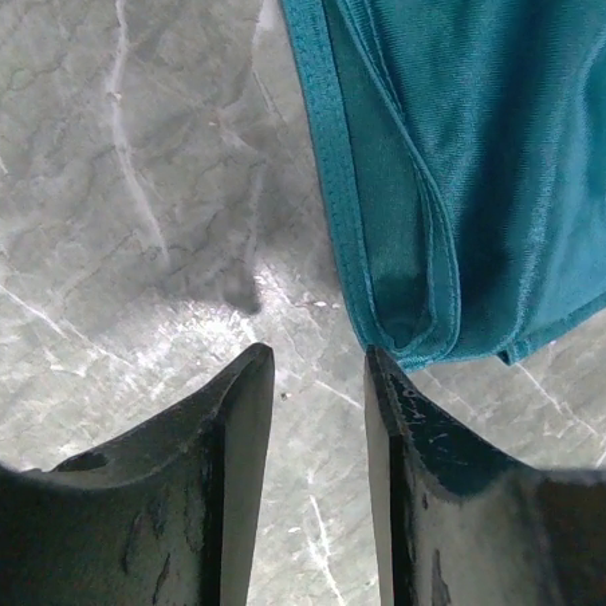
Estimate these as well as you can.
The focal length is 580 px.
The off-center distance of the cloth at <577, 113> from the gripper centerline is sixty-seven millimetres right.
